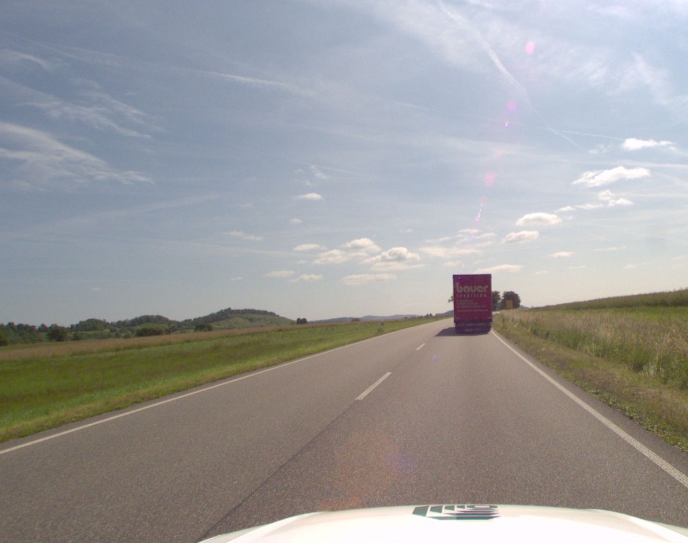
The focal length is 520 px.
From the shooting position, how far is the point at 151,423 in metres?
8.44

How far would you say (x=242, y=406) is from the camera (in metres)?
9.59

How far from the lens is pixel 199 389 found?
12445mm

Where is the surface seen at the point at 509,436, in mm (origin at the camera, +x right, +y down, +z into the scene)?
(1976, 1936, 5804)

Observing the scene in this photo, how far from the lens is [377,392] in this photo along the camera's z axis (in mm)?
9903

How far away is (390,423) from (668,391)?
5386mm

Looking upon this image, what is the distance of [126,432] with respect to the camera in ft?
26.1

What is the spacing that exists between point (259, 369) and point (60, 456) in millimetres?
9735

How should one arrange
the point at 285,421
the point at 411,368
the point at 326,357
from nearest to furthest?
the point at 285,421 → the point at 411,368 → the point at 326,357

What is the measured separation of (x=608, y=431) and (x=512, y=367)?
765 cm

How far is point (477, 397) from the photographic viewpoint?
8.76 m

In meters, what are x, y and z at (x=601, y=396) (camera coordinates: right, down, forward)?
(4.52, 2.15, 8.32)

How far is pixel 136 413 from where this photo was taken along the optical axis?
376 inches

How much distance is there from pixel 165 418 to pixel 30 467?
261cm

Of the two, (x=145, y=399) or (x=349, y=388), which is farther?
(x=145, y=399)

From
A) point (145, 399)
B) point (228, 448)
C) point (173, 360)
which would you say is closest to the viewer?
point (228, 448)

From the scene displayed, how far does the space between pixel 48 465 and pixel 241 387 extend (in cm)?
581

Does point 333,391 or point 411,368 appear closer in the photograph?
point 333,391

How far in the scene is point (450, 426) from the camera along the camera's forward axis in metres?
6.63

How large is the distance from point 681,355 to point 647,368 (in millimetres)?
1502

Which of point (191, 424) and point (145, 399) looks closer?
point (191, 424)

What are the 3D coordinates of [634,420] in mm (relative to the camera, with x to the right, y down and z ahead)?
(4008, 2021, 6429)

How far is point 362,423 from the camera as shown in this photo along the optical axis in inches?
280
